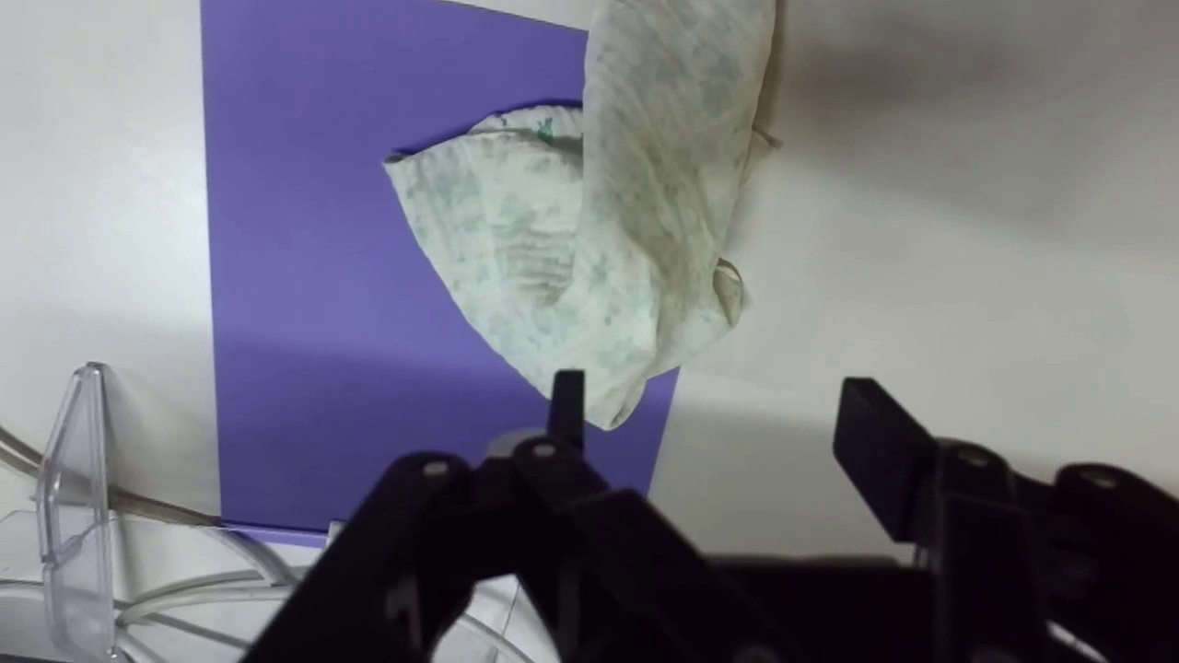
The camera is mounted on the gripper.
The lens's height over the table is 355 mm.
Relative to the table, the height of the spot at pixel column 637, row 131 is 38 mm.
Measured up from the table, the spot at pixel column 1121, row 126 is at 0 mm.
